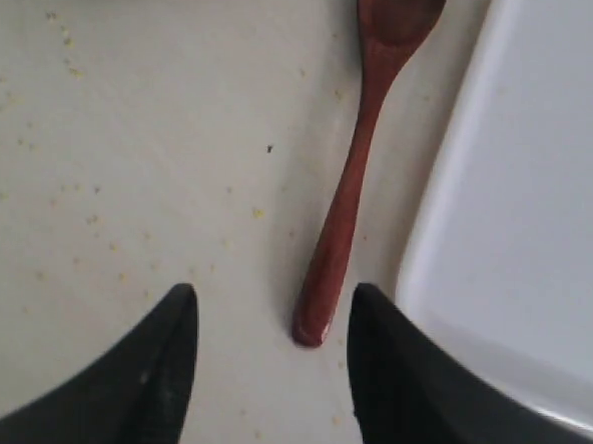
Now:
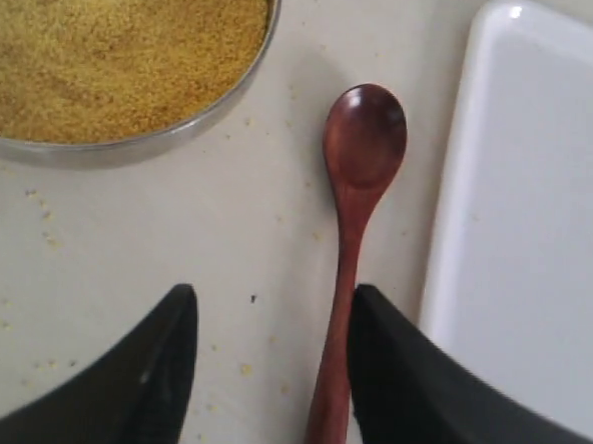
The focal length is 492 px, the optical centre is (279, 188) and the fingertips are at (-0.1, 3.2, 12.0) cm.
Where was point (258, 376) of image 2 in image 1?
[269, 220]
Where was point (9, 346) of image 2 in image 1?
[36, 168]
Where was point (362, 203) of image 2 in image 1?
[389, 62]
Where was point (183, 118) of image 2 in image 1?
out of view
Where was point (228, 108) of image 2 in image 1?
out of view
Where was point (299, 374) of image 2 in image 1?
[306, 221]
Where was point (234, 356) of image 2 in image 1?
[248, 200]
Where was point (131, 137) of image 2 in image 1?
out of view
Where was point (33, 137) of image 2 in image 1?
out of view
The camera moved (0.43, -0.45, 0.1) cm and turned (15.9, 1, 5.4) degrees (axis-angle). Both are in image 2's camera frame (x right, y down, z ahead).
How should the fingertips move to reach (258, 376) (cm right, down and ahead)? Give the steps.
Match in image 1: (269, 220)
Lens distortion: small, but the parallax is too slight for a reliable depth
Estimated depth ≈ 20.1 cm
Right of the camera = (x - centre x) · depth / focal length = (258 - 279) · 20.1 / 492 = -0.9 cm
Down from the camera = (y - centre y) · depth / focal length = (376 - 188) · 20.1 / 492 = 7.7 cm
Offset = (right, down, depth) - fingertips = (-0.9, 7.7, 20.1) - (-0.1, 3.2, 12.0) = (-0.8, 4.5, 8.1) cm
Between the fingers? no
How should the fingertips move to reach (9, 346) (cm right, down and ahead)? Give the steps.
Match in image 1: (36, 168)
Lens distortion: small, but the parallax is too slight for a reliable depth
Estimated depth ≈ 18.6 cm
Right of the camera = (x - centre x) · depth / focal length = (9 - 279) · 18.6 / 492 = -10.2 cm
Down from the camera = (y - centre y) · depth / focal length = (346 - 188) · 18.6 / 492 = 6.0 cm
Offset = (right, down, depth) - fingertips = (-10.2, 6.0, 18.6) - (-0.1, 3.2, 12.0) = (-10.1, 2.8, 6.6) cm
Between the fingers? no
